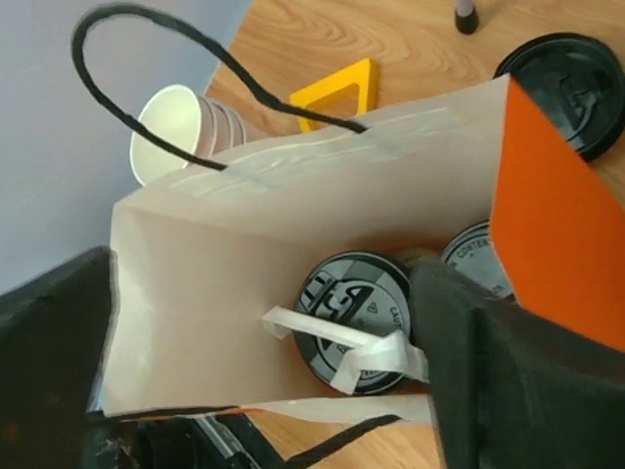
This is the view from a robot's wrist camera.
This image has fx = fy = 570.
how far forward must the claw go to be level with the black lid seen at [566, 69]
The forward distance from the fingertips along the tool axis to the black lid seen at [566, 69] is 24.2 cm.
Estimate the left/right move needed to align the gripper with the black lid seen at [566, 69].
Compared with the fingertips, the black lid seen at [566, 69] sits off to the side by 20.4 cm right.
